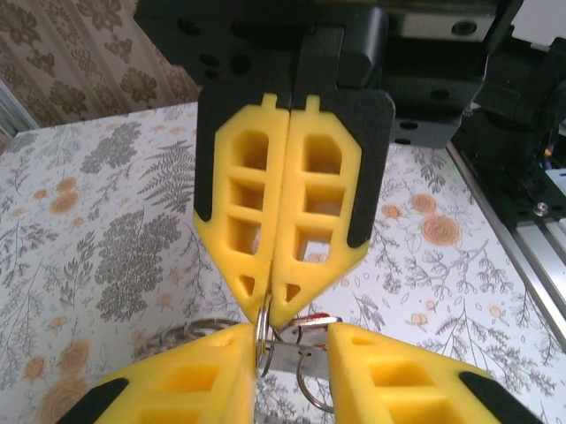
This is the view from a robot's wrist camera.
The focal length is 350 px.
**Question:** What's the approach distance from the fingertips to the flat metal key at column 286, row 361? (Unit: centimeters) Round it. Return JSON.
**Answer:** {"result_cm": 1}

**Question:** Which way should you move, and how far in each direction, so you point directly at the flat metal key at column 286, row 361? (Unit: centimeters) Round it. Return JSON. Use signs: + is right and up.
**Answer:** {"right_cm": 0, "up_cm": -2}

